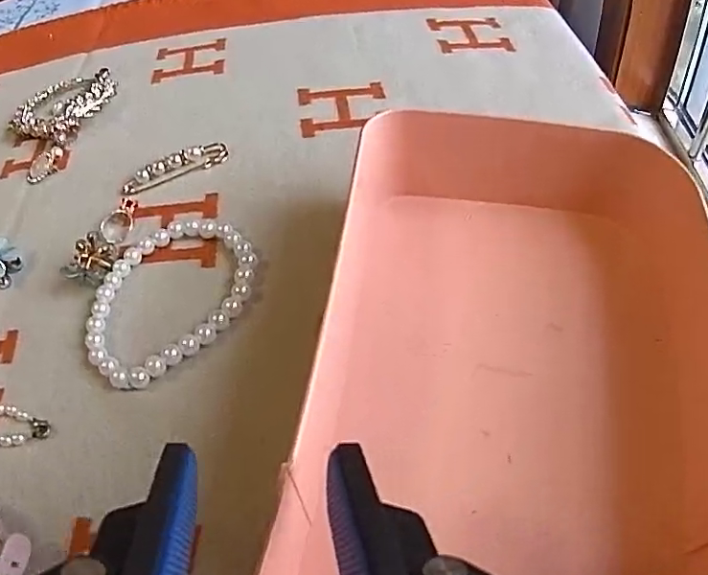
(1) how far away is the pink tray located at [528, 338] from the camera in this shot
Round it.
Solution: I'd estimate 20 centimetres.
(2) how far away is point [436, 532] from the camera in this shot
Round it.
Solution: I'd estimate 16 centimetres.
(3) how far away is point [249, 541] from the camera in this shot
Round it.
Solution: I'd estimate 17 centimetres.
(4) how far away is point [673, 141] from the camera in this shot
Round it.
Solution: I'd estimate 80 centimetres.
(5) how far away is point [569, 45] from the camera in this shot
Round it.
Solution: I'd estimate 33 centimetres.
